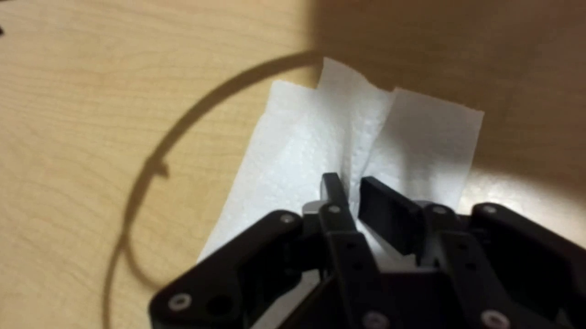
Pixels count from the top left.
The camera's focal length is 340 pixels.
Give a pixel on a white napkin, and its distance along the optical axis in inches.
(293,146), 7.5 inches
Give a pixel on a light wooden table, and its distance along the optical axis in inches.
(69,114), 10.2 inches
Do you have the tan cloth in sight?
No
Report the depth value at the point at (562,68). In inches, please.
Roughly 6.3 inches from the viewpoint.
